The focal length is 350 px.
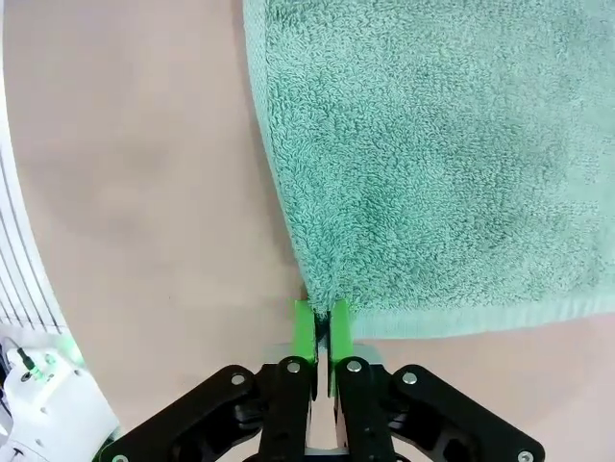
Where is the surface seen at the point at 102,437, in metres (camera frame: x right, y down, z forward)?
(-0.288, 0.277, 0.368)

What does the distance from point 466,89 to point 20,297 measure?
53.5 centimetres

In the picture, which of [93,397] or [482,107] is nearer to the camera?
[482,107]

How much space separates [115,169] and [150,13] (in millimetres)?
68

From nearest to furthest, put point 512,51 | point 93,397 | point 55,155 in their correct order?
point 512,51 → point 55,155 → point 93,397

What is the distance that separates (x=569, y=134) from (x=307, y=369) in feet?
0.479

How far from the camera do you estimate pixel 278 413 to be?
92 millimetres

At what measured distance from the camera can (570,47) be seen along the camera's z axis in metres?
0.102

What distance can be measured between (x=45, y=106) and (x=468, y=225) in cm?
20.0

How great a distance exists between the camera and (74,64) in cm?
11.4

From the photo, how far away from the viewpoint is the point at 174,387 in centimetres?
19.1

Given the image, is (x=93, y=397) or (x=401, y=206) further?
(x=93, y=397)

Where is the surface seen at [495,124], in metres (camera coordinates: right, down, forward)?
(0.074, -0.045, 0.120)

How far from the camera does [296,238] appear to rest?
0.141 metres

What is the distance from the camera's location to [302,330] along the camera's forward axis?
13.5 centimetres

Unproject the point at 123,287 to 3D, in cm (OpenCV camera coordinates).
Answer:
(-9.6, 2.5, 16.1)

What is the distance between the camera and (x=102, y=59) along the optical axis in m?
0.114

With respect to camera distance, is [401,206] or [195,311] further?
[195,311]

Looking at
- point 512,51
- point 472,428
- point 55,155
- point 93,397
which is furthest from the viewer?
point 93,397

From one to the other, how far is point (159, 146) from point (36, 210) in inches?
3.43

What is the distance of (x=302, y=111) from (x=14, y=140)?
150 mm

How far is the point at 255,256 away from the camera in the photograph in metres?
0.150

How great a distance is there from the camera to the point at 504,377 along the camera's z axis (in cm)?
17.9
